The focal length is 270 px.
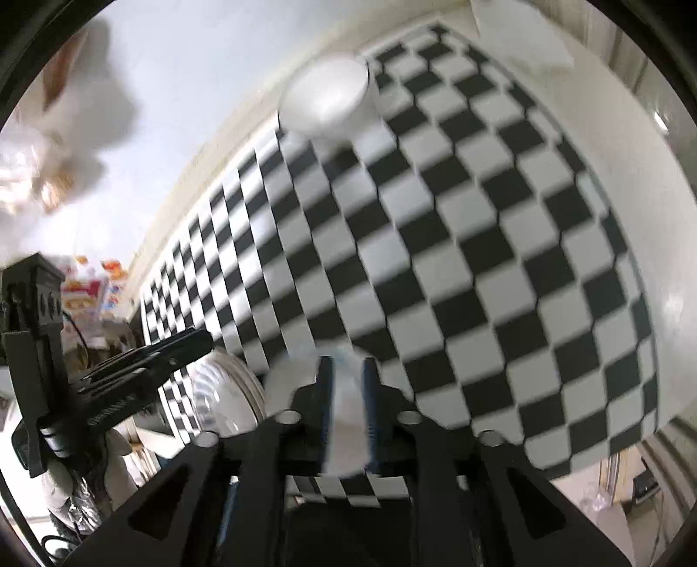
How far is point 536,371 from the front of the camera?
6.87 inches

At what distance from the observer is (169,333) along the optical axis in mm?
496

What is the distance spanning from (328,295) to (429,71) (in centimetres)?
27.9

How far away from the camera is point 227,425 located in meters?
0.347

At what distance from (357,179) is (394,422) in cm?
24.4

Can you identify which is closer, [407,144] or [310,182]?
[407,144]

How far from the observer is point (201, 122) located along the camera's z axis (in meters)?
0.296

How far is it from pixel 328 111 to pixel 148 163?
0.306 metres

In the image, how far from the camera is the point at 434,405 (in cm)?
22.0

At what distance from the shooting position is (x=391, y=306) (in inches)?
9.55

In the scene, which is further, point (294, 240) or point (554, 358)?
point (294, 240)

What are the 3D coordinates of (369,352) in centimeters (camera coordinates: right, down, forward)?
(2.2, 5.4, 25.4)

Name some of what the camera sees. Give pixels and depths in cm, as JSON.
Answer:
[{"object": "patterned plate", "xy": [227, 397], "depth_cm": 34.1}]

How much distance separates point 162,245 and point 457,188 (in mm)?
613

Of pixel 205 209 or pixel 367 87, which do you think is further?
pixel 205 209

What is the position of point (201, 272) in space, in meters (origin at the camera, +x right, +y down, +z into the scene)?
(-0.250, -0.040, 0.413)

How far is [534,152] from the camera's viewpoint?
0.549 feet

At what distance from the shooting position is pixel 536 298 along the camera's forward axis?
176 millimetres
